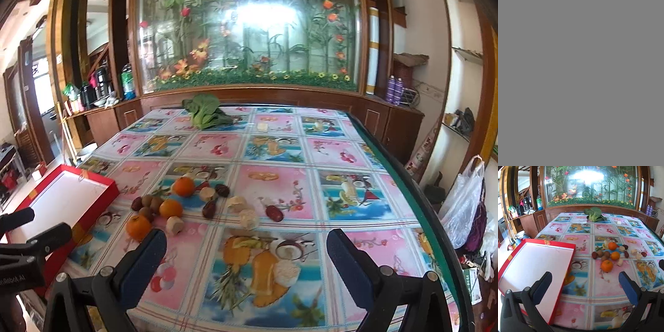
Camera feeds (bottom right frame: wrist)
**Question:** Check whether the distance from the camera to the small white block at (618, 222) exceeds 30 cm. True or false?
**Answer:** true

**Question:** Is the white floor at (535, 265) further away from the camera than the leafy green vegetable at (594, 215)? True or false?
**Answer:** false

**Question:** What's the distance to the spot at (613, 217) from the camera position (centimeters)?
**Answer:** ~56.4 cm

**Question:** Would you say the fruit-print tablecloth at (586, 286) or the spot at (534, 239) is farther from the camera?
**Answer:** the spot at (534, 239)

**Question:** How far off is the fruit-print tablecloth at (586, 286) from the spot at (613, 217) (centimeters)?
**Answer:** ~57.3 cm

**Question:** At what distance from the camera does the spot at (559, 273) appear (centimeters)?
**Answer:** ~21.3 cm

